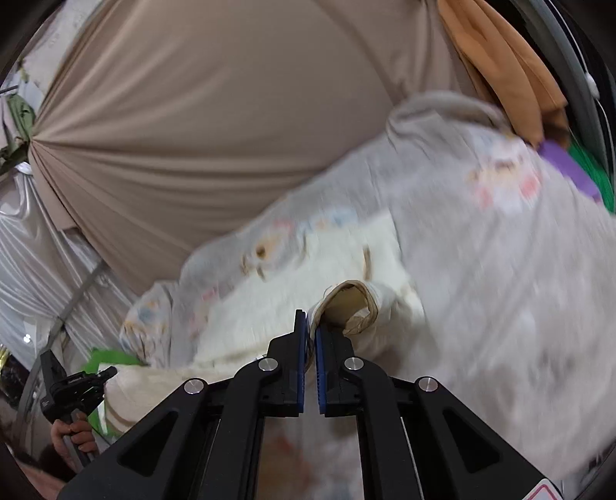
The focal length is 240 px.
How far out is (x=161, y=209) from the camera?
29.39 inches

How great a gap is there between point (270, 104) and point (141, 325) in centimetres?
96.1

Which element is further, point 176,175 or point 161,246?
point 161,246

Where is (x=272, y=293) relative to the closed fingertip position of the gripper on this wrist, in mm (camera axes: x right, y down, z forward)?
(-85, 40, 400)

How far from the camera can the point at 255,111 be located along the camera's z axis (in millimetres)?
564

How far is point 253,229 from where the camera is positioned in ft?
2.704

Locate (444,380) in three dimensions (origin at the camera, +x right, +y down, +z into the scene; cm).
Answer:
(16.0, 14.3, 22.3)

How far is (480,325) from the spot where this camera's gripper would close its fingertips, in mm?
242

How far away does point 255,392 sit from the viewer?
0.060m

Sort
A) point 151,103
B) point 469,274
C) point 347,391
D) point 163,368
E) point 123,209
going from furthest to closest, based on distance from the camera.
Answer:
point 123,209 > point 163,368 > point 151,103 > point 469,274 > point 347,391

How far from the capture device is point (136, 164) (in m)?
0.584

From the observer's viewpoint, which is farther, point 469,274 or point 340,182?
point 340,182

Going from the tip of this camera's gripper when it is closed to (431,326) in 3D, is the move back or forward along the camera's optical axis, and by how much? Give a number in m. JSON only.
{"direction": "forward", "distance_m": 0.155}

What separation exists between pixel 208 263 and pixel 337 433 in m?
0.766

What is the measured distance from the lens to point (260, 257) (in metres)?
0.699

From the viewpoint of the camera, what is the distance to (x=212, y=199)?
0.752 m

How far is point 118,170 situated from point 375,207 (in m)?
0.838

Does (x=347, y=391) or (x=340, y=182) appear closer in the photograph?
(x=347, y=391)

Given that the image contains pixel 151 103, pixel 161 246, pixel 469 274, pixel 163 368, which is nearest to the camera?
pixel 469 274

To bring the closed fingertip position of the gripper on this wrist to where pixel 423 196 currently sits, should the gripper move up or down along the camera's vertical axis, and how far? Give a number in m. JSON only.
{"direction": "up", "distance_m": 0.171}

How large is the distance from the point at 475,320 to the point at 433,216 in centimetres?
23.2

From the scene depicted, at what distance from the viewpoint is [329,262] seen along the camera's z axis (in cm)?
47.8

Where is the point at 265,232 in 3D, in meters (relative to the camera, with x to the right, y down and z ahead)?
(-0.140, -0.086, 0.747)

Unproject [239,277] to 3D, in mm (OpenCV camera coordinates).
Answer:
(-217, 56, 719)

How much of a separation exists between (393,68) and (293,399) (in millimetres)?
729

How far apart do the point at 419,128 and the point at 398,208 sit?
250mm

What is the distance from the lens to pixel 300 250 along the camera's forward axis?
58.9 cm
